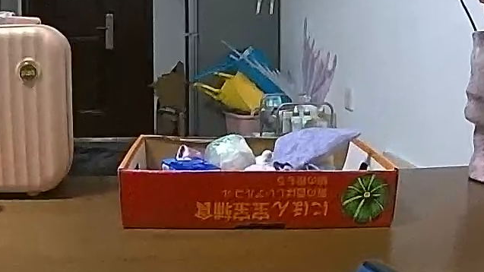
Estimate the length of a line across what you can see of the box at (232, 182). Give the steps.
Physical size: about 32.9 cm
Opposite edges: (119, 181), (396, 184)
Size in pixels = sqrt((396 - 119)^2 + (184 - 181)^2) = 277 px
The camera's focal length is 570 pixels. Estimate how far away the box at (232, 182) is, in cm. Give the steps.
Depth = focal length * physical size / size in pixels = 570 * 32.9 / 277 = 67.7 cm
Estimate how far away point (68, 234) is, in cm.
64.9
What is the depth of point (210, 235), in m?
0.642
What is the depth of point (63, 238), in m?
0.634
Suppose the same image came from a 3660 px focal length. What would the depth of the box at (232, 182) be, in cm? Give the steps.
Depth = focal length * physical size / size in pixels = 3660 * 32.9 / 277 = 434.7 cm
